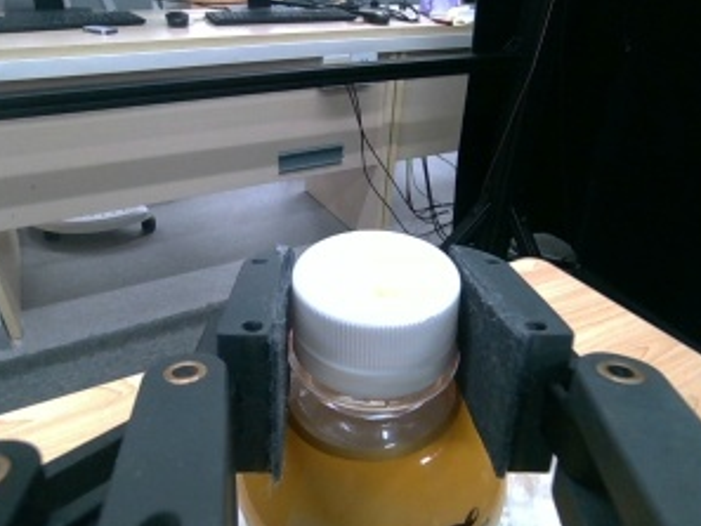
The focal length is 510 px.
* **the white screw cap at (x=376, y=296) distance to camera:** 0.083 metres.
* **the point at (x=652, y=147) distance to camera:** 1.348 metres.
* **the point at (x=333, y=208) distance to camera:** 2.042 metres.
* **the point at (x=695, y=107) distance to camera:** 1.239 metres.
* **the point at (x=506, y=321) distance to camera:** 0.075 metres.
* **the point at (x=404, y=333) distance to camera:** 0.077 metres.
